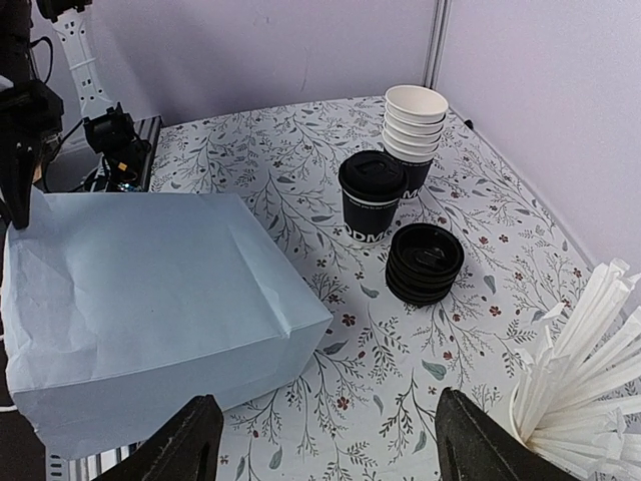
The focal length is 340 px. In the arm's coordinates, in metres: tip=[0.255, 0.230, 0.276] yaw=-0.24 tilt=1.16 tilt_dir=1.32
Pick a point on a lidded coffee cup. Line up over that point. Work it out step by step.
Lidded coffee cup: at (372, 197)
Going straight down, the gripper lands at: (320, 465)
Gap right in the picture ≈ 0.062 m
Gap up in the picture ≈ 0.275 m
Picture right, in the arm's axes = (cos(yaw), sin(yaw)) = (cos(-0.24), sin(-0.24)) = (0.971, -0.238)
Picture up, in the arm's axes = (-sin(yaw), cos(yaw)) = (0.238, 0.971)
Move = gap right · picture right + gap up · picture up = 0.062 · (0.971, -0.238) + 0.275 · (0.238, 0.971) = (0.126, 0.252) m
Target = tip + move = (0.255, 0.230) + (0.126, 0.252) = (0.381, 0.482) m
Distance to move = √(0.126² + 0.252²) = 0.282 m
Lined up before moving (within 0.02 m)? 0.282 ≥ 0.02, so no
